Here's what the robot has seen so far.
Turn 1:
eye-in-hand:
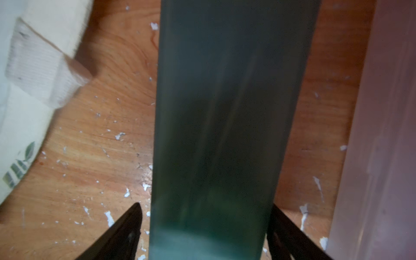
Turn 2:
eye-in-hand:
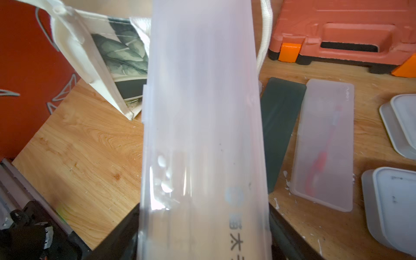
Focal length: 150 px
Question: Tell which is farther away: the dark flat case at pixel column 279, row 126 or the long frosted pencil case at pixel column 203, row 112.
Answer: dark flat case

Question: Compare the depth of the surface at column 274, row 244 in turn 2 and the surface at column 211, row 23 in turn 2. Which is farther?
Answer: surface at column 211, row 23 in turn 2

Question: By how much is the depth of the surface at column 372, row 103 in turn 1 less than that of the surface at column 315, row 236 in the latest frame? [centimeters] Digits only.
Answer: 11.9

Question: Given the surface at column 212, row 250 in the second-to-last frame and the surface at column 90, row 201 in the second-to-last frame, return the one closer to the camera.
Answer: surface at column 212, row 250 in the second-to-last frame

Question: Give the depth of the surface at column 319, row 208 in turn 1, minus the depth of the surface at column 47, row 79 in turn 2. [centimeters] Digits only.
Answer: -34.8

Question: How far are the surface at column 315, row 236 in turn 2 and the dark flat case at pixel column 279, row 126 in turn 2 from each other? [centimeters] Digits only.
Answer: 15.3

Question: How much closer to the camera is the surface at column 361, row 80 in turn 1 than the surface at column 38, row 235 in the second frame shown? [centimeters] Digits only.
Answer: 19.3

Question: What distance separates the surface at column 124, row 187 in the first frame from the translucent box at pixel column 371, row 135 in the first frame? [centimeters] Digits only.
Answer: 17.0

